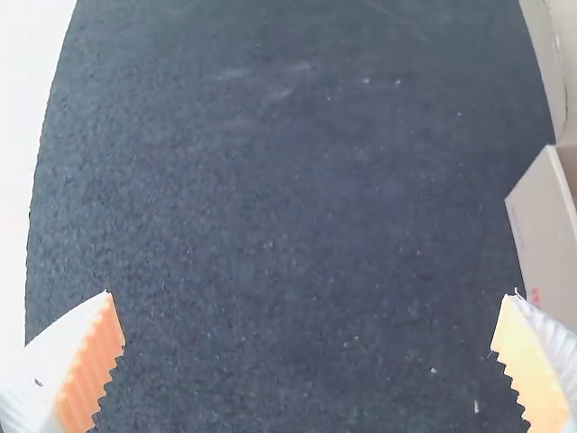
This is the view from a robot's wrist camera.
depth reading for the box at <550, 234> ... 28.1 cm
the spot at <470, 123> depth (from camera) ... 37.3 cm
the spot at <266, 109> observed depth ... 37.8 cm
range offset the spot at <234, 110> behind the spot at <259, 377> ... 7.0 cm
the spot at <98, 95> depth value ... 38.8 cm
